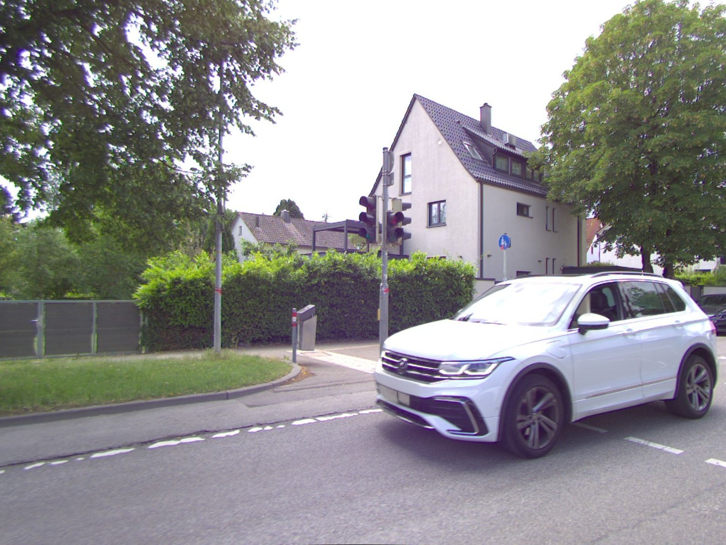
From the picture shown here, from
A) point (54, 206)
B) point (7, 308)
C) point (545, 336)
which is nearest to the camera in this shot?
point (545, 336)

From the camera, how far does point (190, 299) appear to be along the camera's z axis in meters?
13.2

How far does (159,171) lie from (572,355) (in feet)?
24.6

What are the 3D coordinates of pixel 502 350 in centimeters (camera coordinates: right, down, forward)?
(137, 74, 437)

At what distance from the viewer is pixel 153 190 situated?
7.56 m

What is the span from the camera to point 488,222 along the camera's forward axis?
21.5m

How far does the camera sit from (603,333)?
4525 mm

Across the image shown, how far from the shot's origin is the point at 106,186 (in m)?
8.50

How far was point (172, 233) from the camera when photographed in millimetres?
8686

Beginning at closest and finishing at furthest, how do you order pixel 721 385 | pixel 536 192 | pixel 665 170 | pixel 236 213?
pixel 721 385 < pixel 665 170 < pixel 536 192 < pixel 236 213

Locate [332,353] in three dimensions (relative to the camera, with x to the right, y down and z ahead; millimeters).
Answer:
(-688, 1730, 9897)

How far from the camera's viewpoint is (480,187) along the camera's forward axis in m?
21.0

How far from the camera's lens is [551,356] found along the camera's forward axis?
4244mm

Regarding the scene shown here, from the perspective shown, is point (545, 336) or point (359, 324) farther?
point (359, 324)

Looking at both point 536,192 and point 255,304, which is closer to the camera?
point 255,304

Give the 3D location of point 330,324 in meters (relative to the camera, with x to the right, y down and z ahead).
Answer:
(-1.05, 1.59, 14.22)

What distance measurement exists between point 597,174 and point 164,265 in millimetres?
17744

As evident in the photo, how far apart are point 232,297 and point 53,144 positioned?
6.82 metres

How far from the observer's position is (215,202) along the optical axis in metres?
9.06

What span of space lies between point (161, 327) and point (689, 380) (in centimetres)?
1289

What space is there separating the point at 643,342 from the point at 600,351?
710mm

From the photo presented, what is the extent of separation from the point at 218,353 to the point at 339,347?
3138 millimetres
